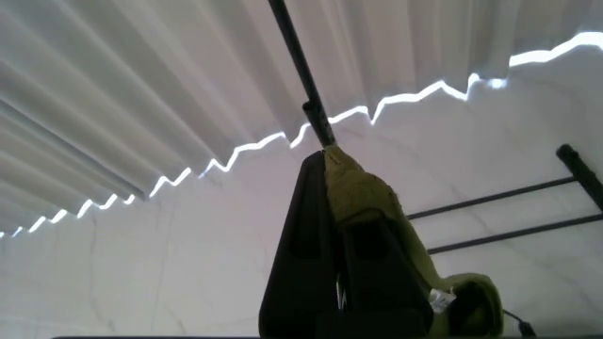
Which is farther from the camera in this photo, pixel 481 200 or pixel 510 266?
pixel 481 200

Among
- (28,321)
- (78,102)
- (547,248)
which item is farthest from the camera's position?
(28,321)

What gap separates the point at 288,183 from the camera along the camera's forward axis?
1.43m

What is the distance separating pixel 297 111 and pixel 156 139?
67.9cm

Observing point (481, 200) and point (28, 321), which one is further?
point (28, 321)

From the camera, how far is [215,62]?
121.6cm

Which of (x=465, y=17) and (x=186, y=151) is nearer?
(x=465, y=17)

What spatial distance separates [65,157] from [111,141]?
0.841 feet

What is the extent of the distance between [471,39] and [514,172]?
53.3 centimetres

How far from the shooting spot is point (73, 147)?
4.623 ft

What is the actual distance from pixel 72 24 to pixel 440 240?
1479 mm

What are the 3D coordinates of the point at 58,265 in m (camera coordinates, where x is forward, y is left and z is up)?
(1.671, 1.342, -0.526)

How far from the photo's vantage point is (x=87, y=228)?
1748 millimetres

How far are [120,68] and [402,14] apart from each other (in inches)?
42.81

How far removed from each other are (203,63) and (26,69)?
639 mm

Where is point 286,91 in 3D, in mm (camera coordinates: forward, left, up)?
(1378, 63, 354)

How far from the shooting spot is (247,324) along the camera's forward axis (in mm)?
1149

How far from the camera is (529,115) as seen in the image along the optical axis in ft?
3.94

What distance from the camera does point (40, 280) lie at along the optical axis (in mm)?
1660

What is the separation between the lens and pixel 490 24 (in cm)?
115.0

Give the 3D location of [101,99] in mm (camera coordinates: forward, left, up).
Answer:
(1248, 824, 293)

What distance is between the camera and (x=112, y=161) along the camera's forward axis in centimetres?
151.3

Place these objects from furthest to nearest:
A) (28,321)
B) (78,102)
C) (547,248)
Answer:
(28,321) → (78,102) → (547,248)
